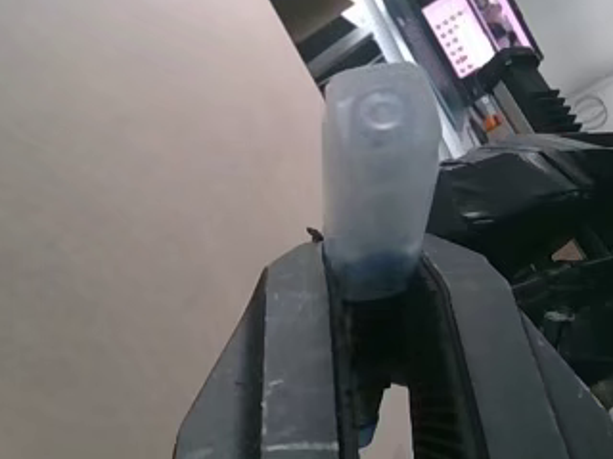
The camera's distance to pixel (198, 138) is greater than its distance to pixel (272, 329) by 12.7 in.
The distance between the camera and pixel (537, 251) comes out to 5.5 in.
Pixel (366, 308) appears at a camera distance of 3.5 in.
The range from the camera to pixel (33, 240) is 9.6 in.
Between pixel (227, 448) and pixel (405, 241), the more distant from the lens is pixel (405, 241).
